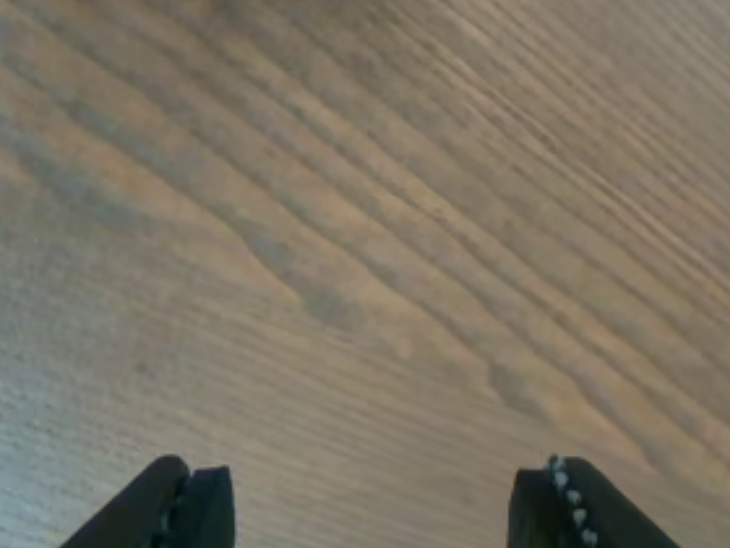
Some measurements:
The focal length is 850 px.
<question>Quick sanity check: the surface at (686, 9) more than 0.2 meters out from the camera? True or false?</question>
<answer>True</answer>
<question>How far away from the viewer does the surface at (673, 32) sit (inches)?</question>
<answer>It's roughly 12.9 inches from the lens.</answer>
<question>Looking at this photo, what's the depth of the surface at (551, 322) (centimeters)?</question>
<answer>Roughly 32.1 centimeters.</answer>
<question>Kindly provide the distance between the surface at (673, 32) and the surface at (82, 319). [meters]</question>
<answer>They're about 0.246 meters apart.</answer>
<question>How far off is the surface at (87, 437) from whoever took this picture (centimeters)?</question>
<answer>About 24.4 centimeters.</answer>
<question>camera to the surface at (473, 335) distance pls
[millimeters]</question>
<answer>Approximately 304 millimeters.</answer>
